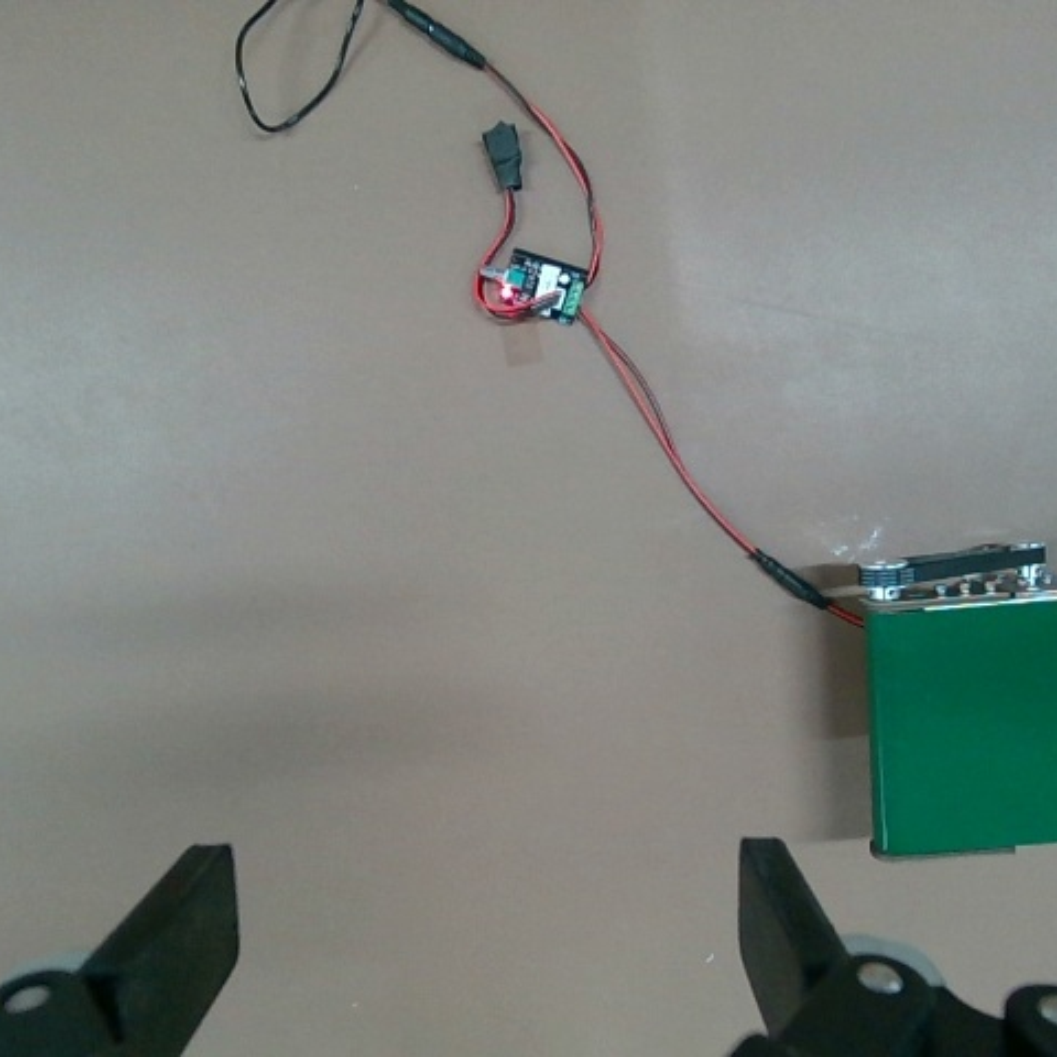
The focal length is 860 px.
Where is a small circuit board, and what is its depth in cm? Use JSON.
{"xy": [531, 274], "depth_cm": 52.7}
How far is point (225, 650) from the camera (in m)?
0.566
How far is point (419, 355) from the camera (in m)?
0.543
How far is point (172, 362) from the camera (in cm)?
54.5
